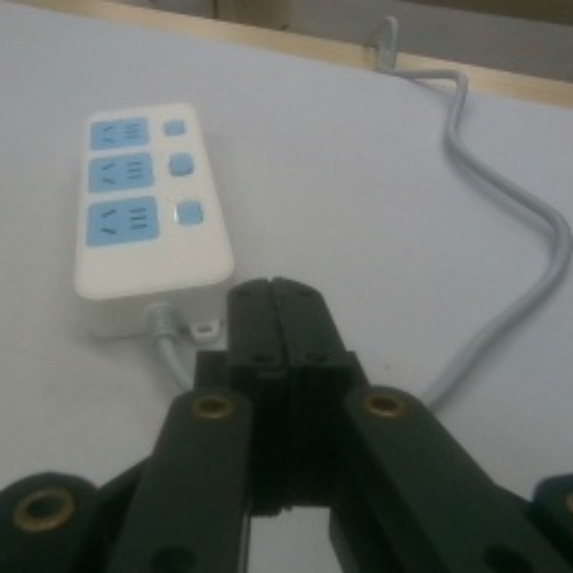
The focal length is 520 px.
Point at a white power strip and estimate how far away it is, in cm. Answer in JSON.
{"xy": [156, 261], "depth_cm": 23.1}
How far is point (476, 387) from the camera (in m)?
0.22
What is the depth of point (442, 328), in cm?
23.9
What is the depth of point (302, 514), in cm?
18.3
